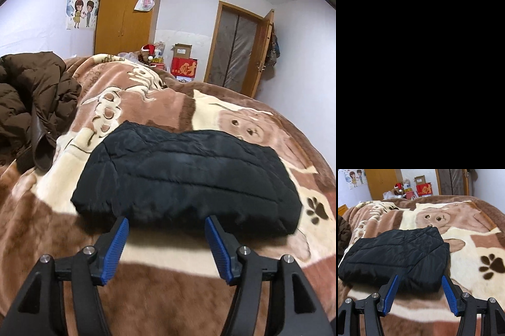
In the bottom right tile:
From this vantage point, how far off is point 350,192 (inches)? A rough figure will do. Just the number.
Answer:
50
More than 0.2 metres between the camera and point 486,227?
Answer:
yes
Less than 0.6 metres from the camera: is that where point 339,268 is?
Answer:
yes
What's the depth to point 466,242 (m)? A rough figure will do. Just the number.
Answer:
0.42
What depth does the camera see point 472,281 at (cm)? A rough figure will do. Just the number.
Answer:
29
